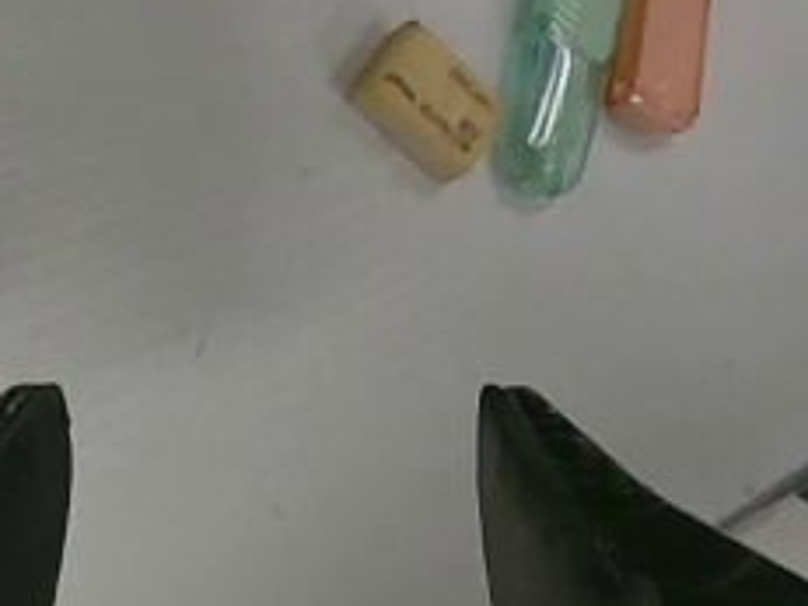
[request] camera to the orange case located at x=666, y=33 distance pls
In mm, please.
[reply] 352 millimetres
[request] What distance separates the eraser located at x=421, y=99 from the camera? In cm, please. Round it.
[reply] 31 centimetres
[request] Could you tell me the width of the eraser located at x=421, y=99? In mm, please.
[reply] 25 millimetres
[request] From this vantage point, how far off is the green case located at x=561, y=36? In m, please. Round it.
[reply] 0.34 metres
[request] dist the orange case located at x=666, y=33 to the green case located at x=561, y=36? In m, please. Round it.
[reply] 0.03 metres
